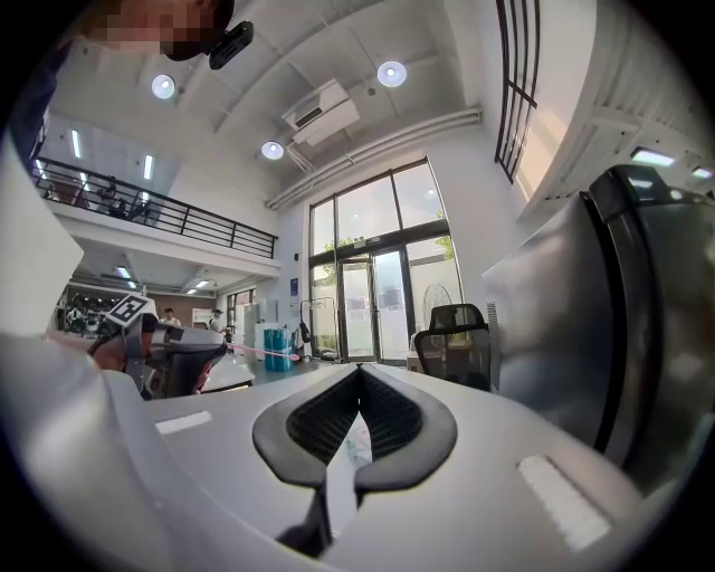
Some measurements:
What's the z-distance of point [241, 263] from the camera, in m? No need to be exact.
3.84 meters.

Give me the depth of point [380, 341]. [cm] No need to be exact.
334 centimeters.

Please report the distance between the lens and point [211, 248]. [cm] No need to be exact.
317 centimeters.

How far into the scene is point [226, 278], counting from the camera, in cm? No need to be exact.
521 centimeters.

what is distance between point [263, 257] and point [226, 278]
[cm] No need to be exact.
247 centimeters.

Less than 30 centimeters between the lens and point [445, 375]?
Nope.

